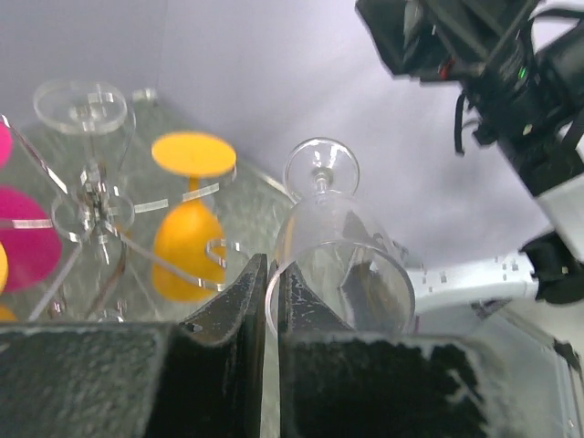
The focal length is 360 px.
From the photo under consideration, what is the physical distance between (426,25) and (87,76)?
73.8 centimetres

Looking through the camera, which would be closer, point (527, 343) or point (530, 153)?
point (530, 153)

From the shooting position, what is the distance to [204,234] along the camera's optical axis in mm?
373

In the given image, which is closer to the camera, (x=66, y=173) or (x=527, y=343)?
(x=66, y=173)

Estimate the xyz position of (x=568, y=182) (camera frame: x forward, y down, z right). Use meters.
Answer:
(0.381, -0.043, 0.300)

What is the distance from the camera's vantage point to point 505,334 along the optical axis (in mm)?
839

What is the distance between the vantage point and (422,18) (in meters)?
0.312

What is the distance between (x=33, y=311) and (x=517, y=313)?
3.374 feet

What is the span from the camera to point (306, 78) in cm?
77.0

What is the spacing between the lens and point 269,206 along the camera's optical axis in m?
0.827

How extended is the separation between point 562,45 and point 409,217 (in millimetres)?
546

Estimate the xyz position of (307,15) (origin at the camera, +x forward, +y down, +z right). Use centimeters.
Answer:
(70.6, -41.0, 3.2)

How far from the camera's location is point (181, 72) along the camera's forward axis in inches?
35.80

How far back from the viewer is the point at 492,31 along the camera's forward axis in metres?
0.258

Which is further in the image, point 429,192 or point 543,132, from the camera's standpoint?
point 429,192

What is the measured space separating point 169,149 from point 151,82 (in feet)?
2.424

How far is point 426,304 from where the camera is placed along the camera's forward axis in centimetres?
55.8
